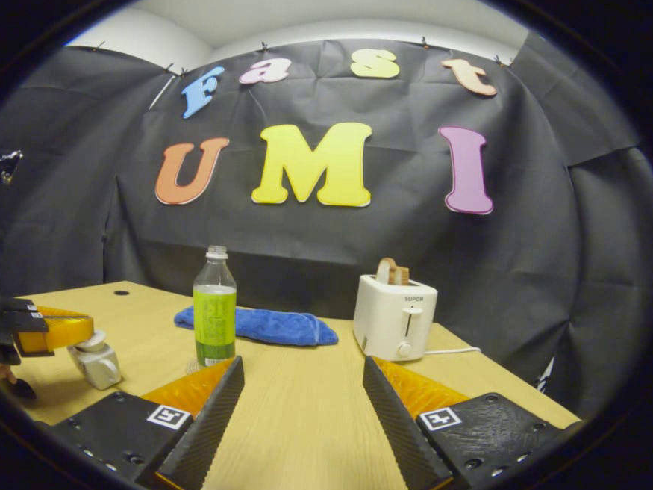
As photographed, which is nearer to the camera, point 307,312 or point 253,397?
point 253,397

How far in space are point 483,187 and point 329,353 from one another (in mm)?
620

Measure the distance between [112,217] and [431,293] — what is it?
1299 millimetres

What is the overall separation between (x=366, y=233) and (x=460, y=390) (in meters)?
0.47

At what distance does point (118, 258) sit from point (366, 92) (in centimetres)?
129.3

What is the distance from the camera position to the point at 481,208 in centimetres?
54.5

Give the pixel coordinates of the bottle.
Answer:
[215,309]

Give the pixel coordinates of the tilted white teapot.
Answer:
(95,365)

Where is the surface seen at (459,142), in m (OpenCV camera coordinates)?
(0.400, -0.348, 0.569)

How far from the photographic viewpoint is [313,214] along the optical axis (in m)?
0.65

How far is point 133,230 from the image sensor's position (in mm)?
754

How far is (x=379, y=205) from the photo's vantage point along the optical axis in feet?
2.03

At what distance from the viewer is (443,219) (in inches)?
22.68

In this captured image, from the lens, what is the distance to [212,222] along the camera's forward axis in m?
0.69

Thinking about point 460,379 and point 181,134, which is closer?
point 460,379

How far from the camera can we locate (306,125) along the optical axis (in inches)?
27.26

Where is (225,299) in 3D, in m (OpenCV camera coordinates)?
(-0.129, 0.080, 0.281)

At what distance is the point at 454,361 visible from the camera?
37.5 cm

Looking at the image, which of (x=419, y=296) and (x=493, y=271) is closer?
(x=419, y=296)
